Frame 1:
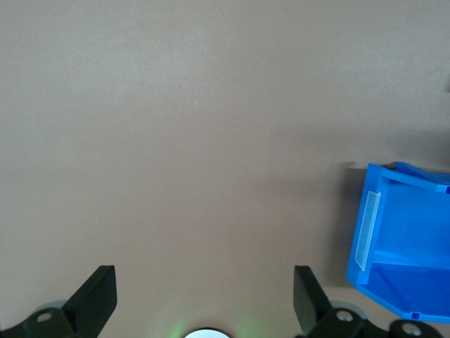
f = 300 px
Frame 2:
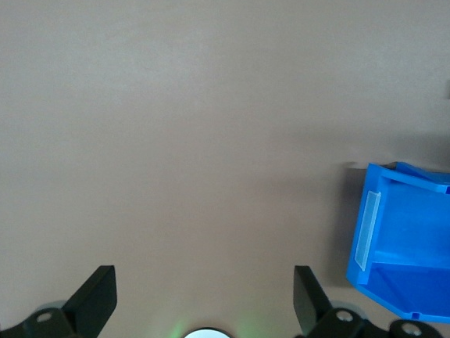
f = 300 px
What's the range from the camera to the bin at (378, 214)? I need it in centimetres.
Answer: ~54.6 cm
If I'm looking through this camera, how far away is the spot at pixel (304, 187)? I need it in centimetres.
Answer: ~61.7 cm
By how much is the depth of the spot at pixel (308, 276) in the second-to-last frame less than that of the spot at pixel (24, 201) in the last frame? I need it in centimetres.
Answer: 52.2 cm
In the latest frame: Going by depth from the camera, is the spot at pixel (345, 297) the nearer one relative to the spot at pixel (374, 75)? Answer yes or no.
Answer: no
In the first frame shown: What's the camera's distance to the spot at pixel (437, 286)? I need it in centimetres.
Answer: ~58.7 cm
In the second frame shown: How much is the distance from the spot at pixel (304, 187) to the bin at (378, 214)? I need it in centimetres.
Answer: ~14.4 cm
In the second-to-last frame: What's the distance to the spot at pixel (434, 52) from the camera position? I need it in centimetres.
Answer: ~54.3 cm
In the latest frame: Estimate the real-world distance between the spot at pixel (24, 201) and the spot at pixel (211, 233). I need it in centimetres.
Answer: ~41.6 cm
